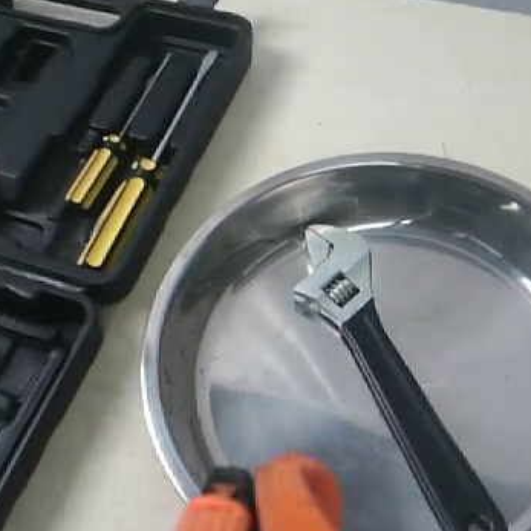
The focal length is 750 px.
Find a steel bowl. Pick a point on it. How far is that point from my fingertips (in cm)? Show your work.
Where the fingertips would meet: pixel (254, 518), depth ≈ 12.0 cm
Steel bowl: pixel (513, 319), depth ≈ 39.2 cm
Ahead = object depth - fingertip depth = 39.2 - 12.0 = 27.2 cm
Right of the fingertips ≈ 13.3 cm
Down from the fingertips ≈ -3.2 cm
Total distance = √(ahead² + right² + down²) = √(27.2² + 13.3² + (-3.2)²) = 30.4 cm
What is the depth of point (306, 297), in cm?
40.1
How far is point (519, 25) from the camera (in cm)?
49.9
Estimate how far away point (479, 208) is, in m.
0.401
